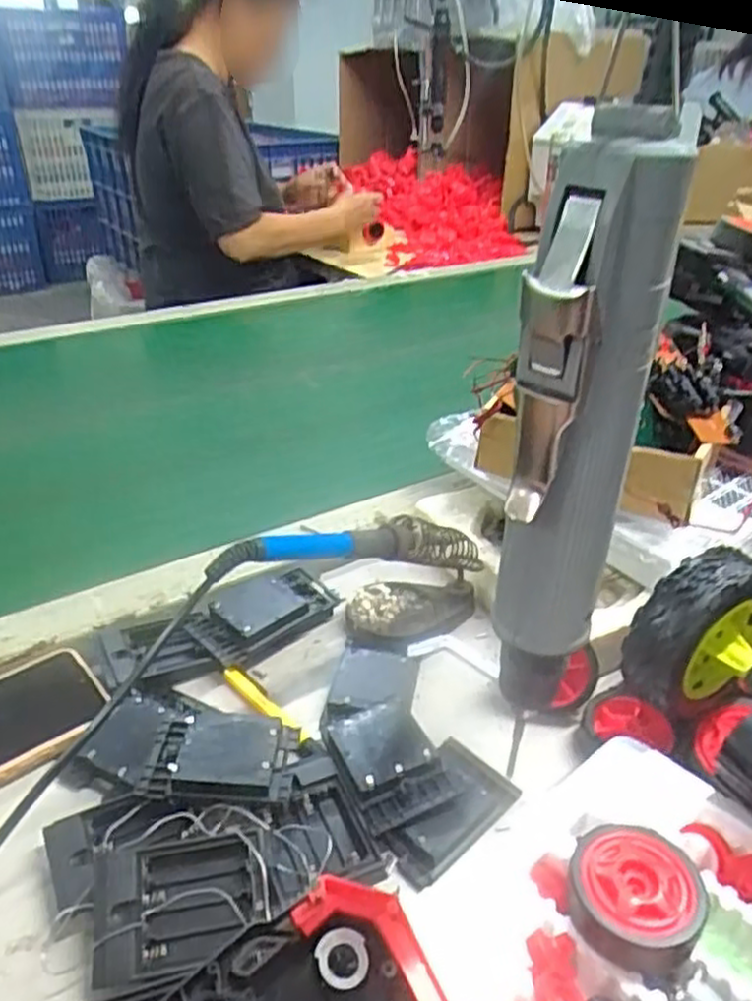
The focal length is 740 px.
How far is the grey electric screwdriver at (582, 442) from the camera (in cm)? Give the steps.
Edge pixels: (648, 107), (506, 702)
Actual size parallel to the image plane ≈ 18.2 cm
Size in the image = sqrt((648 - 506)^2 + (702 - 107)^2) = 612 px
Distance = focal length * actual size / size in the image = 740 * 18.2 / 612 = 22.0 cm
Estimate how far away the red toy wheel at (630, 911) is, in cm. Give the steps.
Edge pixels: (637, 826), (637, 973)
Actual size parallel to the image plane ≈ 6.5 cm
Size in the image = 973 - 826 = 147 px
Distance = focal length * actual size / size in the image = 740 * 6.5 / 147 = 32.7 cm
